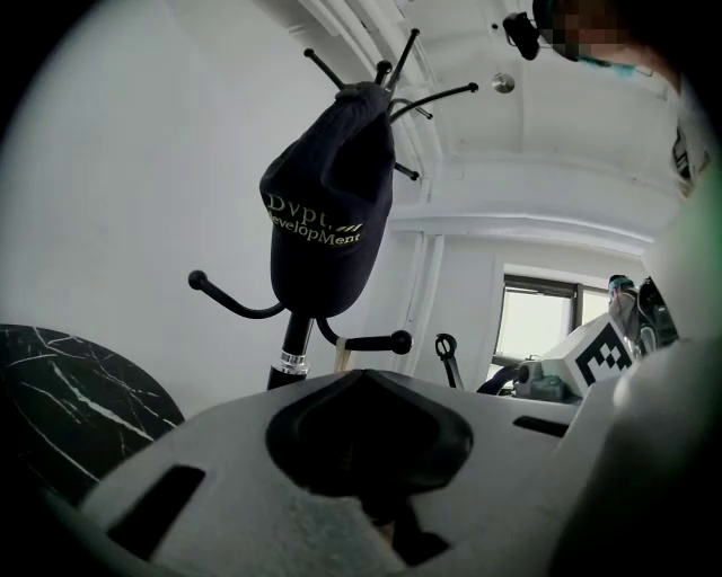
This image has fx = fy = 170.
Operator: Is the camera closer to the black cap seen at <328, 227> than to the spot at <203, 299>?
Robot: yes
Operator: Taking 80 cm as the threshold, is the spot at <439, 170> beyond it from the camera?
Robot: yes
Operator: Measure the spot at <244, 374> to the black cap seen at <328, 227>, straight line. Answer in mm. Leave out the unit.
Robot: 892
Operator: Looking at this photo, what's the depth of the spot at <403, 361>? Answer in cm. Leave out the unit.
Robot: 141.6
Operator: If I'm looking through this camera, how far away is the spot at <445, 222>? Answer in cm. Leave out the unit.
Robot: 143.8
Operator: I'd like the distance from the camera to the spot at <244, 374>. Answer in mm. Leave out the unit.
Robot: 666
